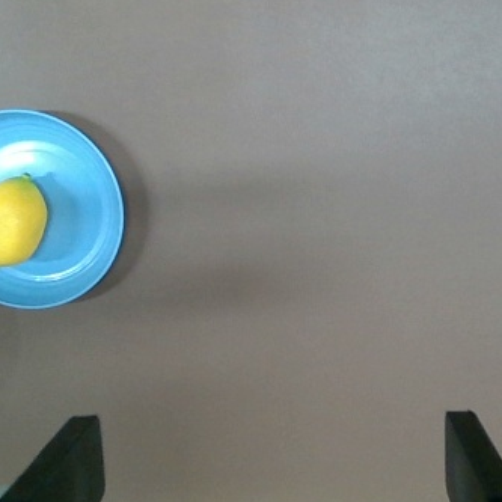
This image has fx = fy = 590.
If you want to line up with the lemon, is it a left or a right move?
Left.

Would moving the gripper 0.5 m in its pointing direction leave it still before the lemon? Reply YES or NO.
NO.

